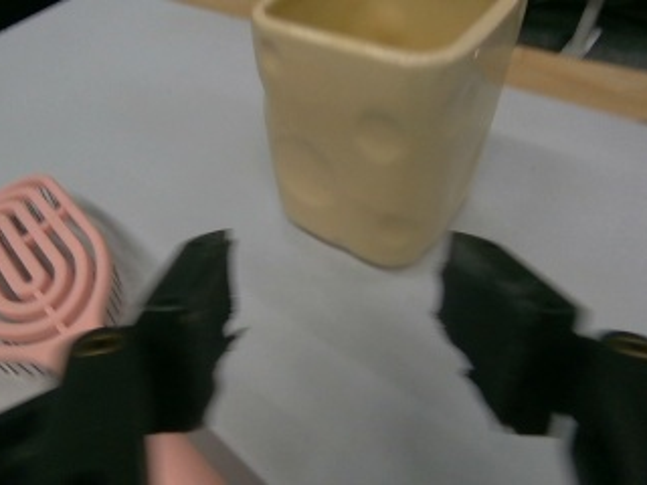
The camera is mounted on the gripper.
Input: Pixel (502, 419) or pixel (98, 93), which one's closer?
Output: pixel (502, 419)
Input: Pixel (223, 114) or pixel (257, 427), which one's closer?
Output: pixel (257, 427)
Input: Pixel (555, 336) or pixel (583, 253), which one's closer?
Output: pixel (555, 336)
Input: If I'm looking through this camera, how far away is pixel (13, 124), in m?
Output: 0.313 m
